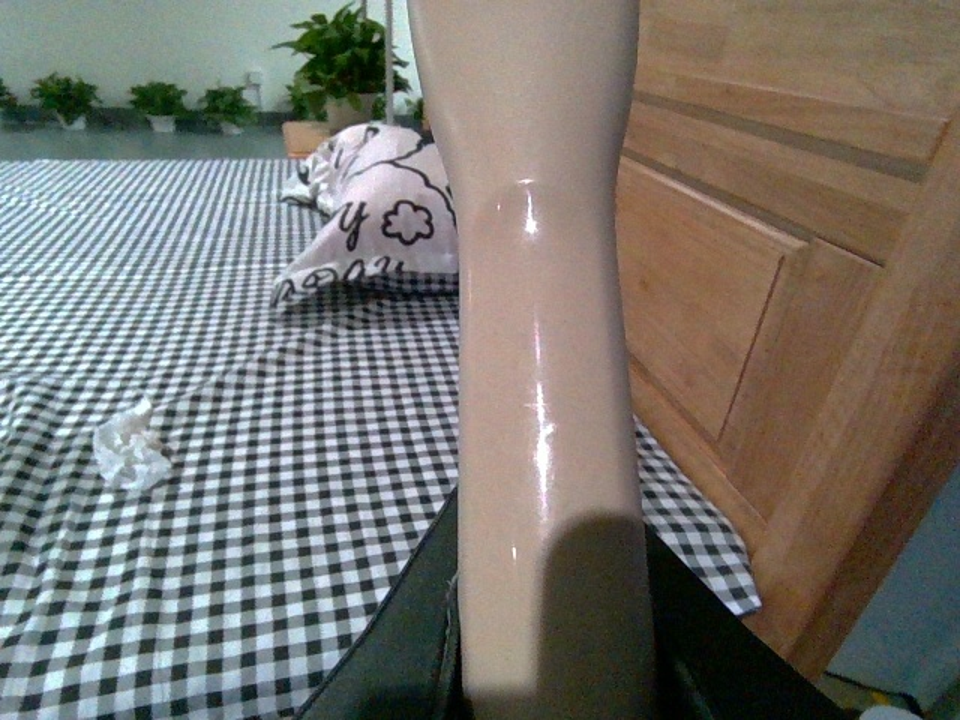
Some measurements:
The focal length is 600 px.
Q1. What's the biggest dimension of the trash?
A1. Measured end to end, the trash is approximately 7.1cm.

